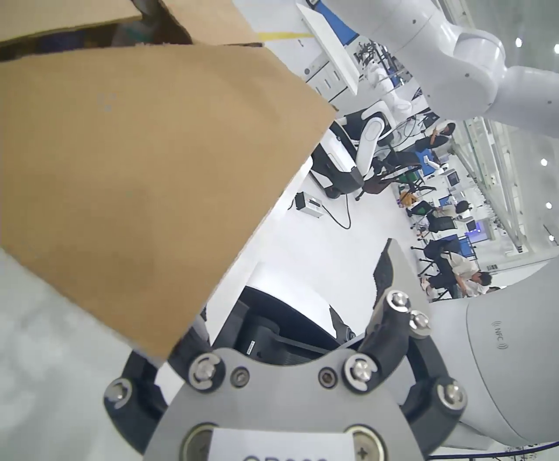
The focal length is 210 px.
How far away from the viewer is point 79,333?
16.9 centimetres

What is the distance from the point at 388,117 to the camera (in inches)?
62.44

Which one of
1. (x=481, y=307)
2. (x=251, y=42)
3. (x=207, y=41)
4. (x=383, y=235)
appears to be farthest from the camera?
(x=383, y=235)

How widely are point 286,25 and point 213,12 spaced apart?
4004 mm

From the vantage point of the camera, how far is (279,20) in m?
2.866

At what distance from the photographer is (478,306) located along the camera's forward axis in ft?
1.006

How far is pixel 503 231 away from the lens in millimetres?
4687

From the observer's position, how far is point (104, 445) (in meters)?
0.151

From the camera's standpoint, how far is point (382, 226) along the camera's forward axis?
305.3cm

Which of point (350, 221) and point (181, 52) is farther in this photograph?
point (350, 221)

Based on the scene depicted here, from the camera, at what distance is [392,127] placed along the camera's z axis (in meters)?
1.654

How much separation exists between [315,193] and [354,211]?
76.5 cm

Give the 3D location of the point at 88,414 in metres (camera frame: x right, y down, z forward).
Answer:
(-0.162, 0.151, 0.152)

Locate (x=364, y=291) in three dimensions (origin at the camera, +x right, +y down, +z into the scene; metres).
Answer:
(0.756, 0.582, 1.969)

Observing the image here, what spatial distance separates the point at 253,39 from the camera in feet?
0.751

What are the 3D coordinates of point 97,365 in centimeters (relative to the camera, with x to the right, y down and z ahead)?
(-16.3, 11.7, 16.9)

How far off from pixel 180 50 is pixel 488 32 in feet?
29.821

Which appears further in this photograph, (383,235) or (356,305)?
(383,235)

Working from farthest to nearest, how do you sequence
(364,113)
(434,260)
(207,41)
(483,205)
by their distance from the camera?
(483,205) → (434,260) → (364,113) → (207,41)

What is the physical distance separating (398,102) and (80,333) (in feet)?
6.168

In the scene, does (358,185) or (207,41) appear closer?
(207,41)

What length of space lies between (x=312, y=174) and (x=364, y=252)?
102.3 centimetres

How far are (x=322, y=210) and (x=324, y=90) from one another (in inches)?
70.09
